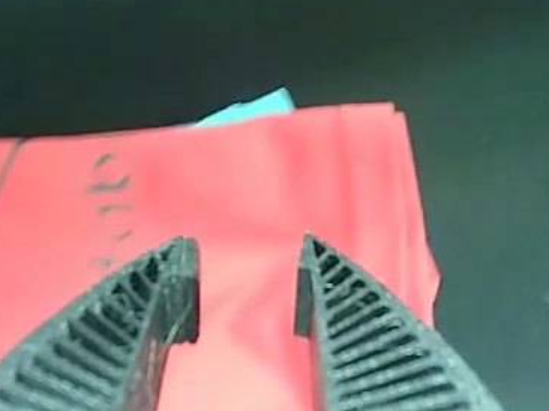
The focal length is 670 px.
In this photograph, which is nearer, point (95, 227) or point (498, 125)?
point (95, 227)

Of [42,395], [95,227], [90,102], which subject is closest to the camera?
[42,395]

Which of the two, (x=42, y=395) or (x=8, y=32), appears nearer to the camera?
(x=42, y=395)

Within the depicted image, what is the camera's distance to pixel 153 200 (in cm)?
23.9

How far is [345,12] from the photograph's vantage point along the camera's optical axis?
1.117 ft

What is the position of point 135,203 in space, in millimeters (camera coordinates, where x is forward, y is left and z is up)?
(238, 49, 1)

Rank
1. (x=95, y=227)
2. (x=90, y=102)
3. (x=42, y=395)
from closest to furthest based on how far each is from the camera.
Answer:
(x=42, y=395) → (x=95, y=227) → (x=90, y=102)

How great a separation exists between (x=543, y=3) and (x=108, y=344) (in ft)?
1.10

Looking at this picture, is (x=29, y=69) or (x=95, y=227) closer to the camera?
(x=95, y=227)

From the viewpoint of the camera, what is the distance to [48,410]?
8.9 cm

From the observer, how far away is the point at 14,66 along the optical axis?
30.1 cm

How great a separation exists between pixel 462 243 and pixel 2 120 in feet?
0.68

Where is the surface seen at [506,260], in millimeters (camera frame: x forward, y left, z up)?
(302, -101, -23)

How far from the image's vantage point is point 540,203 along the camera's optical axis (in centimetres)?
31.5

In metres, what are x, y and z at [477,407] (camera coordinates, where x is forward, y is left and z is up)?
(0.090, -0.026, -0.025)

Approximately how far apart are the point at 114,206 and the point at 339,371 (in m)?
0.15

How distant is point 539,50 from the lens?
1.144 ft

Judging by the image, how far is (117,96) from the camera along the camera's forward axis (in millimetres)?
303

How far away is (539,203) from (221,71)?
0.521 feet

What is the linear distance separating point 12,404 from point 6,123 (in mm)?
226

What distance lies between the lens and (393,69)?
0.33 m

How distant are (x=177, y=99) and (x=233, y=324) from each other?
121 millimetres

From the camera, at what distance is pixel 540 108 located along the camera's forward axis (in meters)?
0.34
